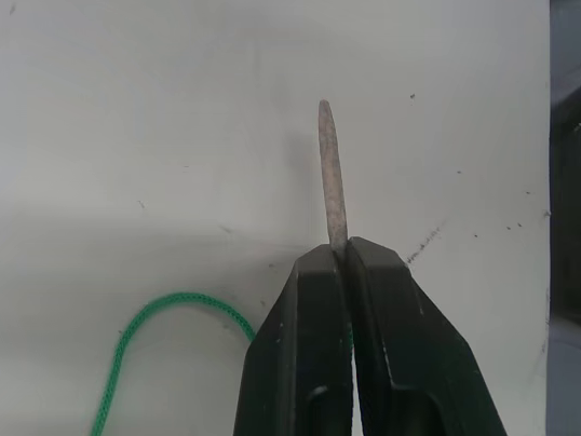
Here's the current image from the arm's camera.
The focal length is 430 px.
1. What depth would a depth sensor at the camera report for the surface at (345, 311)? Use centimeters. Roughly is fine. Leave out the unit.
7
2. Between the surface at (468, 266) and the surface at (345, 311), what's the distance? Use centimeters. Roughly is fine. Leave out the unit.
7
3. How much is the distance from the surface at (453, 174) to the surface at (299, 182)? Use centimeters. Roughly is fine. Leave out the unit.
5
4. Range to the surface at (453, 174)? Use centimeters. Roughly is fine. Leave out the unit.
13
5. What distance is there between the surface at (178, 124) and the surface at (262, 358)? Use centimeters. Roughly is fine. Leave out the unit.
8
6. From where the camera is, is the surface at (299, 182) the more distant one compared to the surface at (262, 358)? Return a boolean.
True
